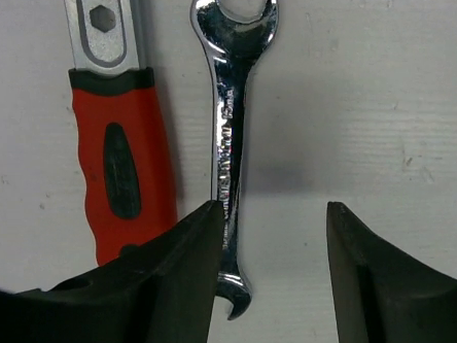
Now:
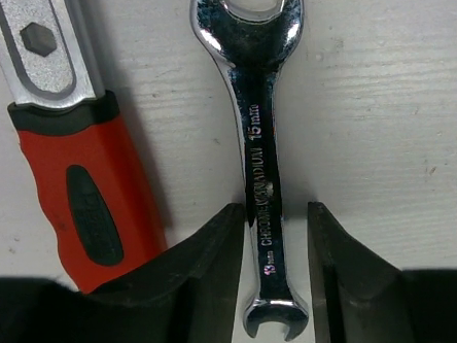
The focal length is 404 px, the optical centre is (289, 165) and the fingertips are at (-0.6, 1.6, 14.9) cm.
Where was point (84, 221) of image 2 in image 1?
[113, 175]
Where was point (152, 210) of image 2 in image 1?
[169, 173]
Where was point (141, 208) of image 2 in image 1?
[161, 168]
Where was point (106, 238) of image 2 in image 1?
[128, 192]
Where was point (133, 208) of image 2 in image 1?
[154, 167]
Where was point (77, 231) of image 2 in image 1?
[105, 183]
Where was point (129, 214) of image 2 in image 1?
[150, 172]
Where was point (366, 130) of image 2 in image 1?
[354, 119]
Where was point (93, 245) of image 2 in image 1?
[116, 198]
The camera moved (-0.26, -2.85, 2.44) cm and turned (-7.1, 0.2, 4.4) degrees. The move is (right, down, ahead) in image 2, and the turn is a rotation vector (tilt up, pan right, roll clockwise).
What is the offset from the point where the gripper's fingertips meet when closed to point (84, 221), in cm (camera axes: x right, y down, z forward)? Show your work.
In image 1: (113, 175)
Lens distortion: small
Without the rotation = (113, 175) rotated by (7.1, -0.2, -4.4) degrees = (110, 138)
Disparity in y = 138 - 221 = -83 px
Pixels from centre = 138 - 165 = -27 px
Depth = (focal length × move down - pixels from centre × move ahead) / disparity = (404 × (-2.85) - (-27) × 2.44) / (-83) = (-1151.4 - (-65.88)) / (-83) = -1085.52 / (-83) = 13.1 cm
Right of the camera = (x - centre x) × depth / focal length = (84 - 289) × 13.1 / 404 = -6.6 cm
Down from the camera = (y - centre y) × depth / focal length = (221 - 165) × 13.1 / 404 = 1.8 cm
From the fingertips = (right, down, depth) - fingertips = (-6.6, 1.8, 13.1) - (-0.6, 1.6, 14.9) = (-6.0, 0.2, -1.8) cm
Between the fingers? no
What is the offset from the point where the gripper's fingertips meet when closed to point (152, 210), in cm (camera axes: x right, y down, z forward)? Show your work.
In image 1: (169, 173)
Lens distortion: small
Without the rotation = (169, 173) rotated by (7.1, -0.2, -4.4) degrees = (166, 132)
Disparity in y = 132 - 210 = -78 px
Pixels from centre = 132 - 165 = -33 px
Depth = (focal length × move down - pixels from centre × move ahead) / disparity = (404 × (-2.85) - (-33) × 2.44) / (-78) = (-1151.4 - (-80.52)) / (-78) = -1070.88 / (-78) = 13.7 cm
Right of the camera = (x - centre x) × depth / focal length = (152 - 289) × 13.7 / 404 = -4.6 cm
Down from the camera = (y - centre y) × depth / focal length = (210 - 165) × 13.7 / 404 = 1.5 cm
From the fingertips = (right, down, depth) - fingertips = (-4.6, 1.5, 13.7) - (-0.6, 1.6, 14.9) = (-4.0, -0.1, -1.2) cm
Between the fingers? maybe
